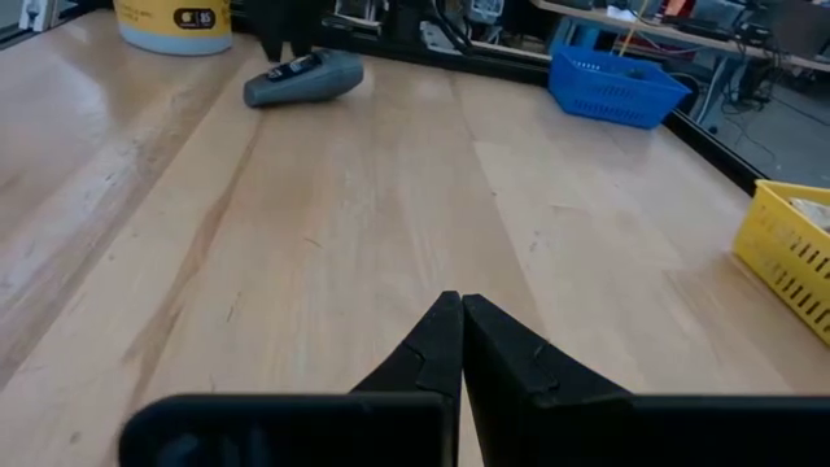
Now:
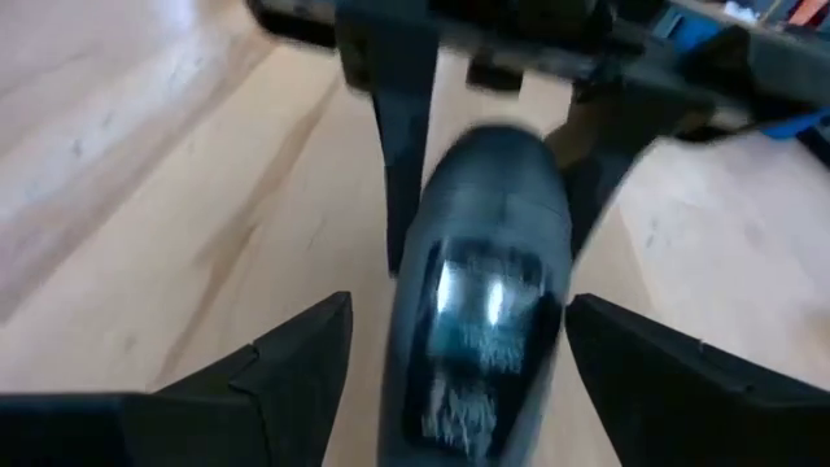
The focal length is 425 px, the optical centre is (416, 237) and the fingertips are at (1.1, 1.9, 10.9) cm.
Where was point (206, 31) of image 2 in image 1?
[115, 145]
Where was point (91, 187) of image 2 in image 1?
[23, 313]
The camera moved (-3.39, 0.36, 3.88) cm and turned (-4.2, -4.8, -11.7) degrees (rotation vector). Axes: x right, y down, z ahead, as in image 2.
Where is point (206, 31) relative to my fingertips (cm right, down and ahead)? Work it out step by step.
In image 1: (115, 145)
Lens distortion: small
With the camera's turn undone = (115, 145) rotated by (4.2, 4.8, 11.7) degrees = (186, 63)
Shift in y = 63 - 31 = 32 px
Pixels from centre = 63 - 237 = -174 px
Depth = (focal length × move down - pixels from centre × move ahead) / shift = (425 × 0.36 - (-174) × 3.88) / 32 = (153 - (-675.12)) / 32 = 828.12 / 32 = 25.9 cm
Right of the camera ≈ -12.9 cm
Down from the camera ≈ -12.7 cm
From the fingertips = (right, down, depth) - fingertips = (-12.9, -12.7, 25.9) - (1.1, 1.9, 10.9) = (-14.0, -14.6, 15.0) cm
If I closed now, would that point be between the fingertips? no
